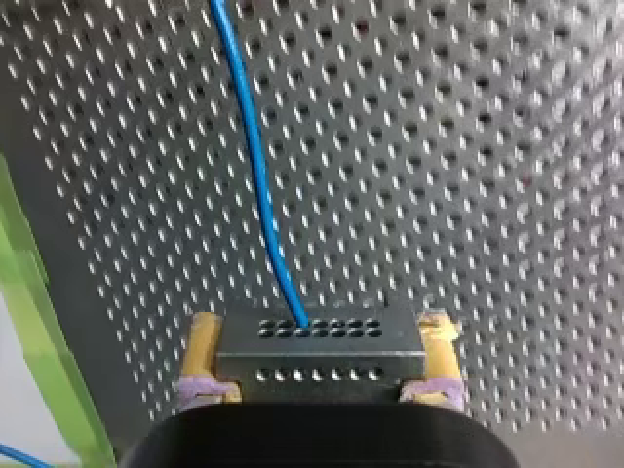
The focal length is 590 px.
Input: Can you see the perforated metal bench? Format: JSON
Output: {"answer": true}
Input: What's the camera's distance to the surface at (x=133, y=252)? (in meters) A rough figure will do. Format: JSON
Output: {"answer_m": 0.40}
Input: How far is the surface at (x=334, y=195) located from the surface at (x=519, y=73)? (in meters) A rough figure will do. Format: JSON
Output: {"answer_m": 0.12}
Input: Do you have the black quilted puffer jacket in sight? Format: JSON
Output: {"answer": false}
